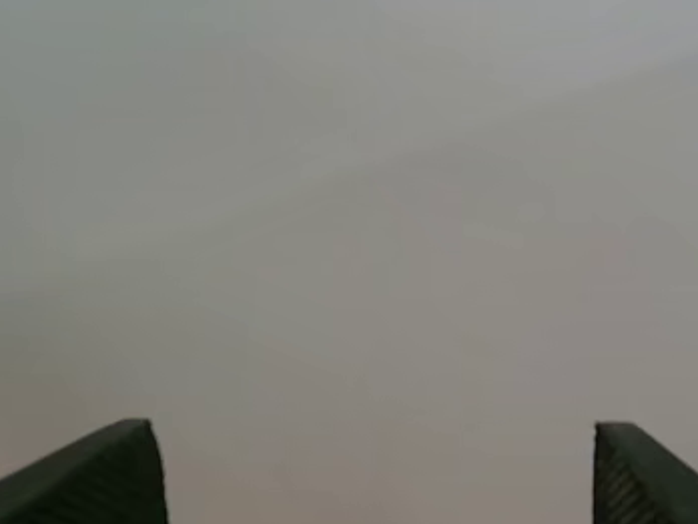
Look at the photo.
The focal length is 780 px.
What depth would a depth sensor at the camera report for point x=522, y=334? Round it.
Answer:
about 42 cm
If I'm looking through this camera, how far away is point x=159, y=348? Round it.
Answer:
about 46 cm
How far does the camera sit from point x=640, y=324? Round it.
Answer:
about 40 cm
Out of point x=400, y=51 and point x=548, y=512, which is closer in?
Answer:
point x=400, y=51
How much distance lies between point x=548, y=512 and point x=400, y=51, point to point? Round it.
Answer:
about 31 cm
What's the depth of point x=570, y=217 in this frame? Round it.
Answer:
about 38 cm
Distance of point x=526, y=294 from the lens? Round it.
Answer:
about 40 cm
